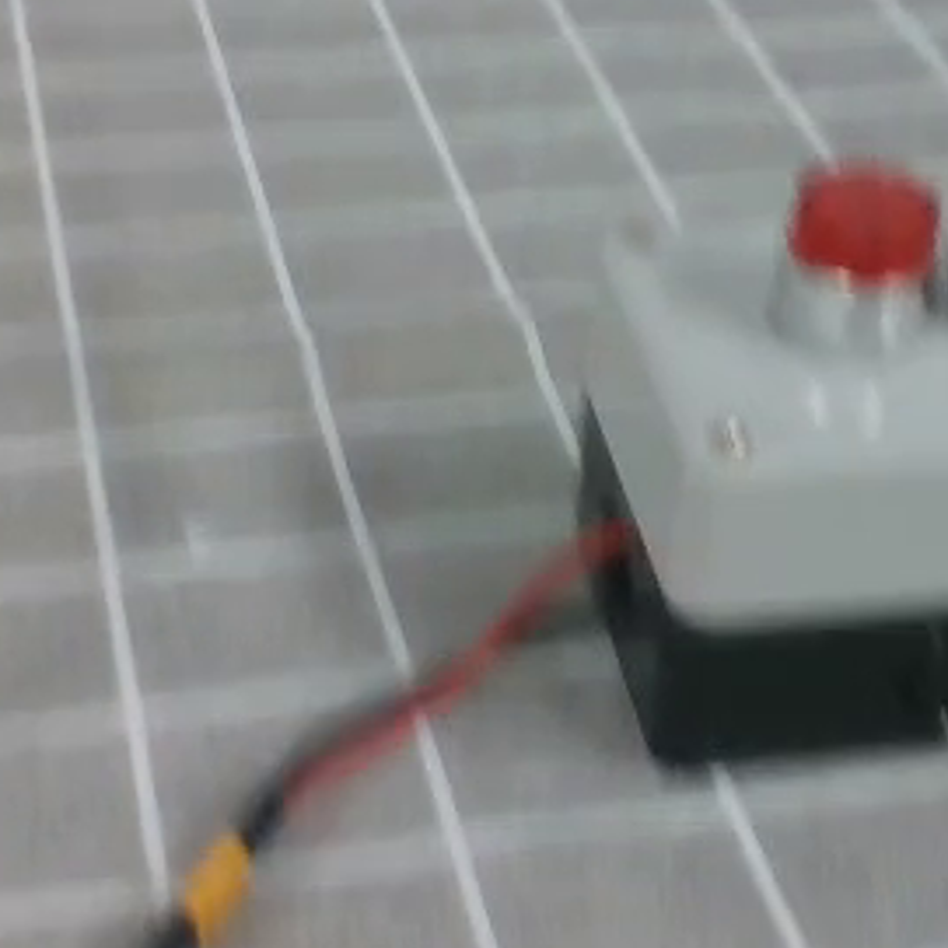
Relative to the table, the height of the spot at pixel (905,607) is 3.5 centimetres.
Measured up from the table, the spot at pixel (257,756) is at 0.0 centimetres.
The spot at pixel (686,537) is 5.2 centimetres above the table.
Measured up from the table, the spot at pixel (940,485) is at 6.1 centimetres.
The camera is 26.3 centimetres above the table.
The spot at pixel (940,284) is 7.4 centimetres above the table.
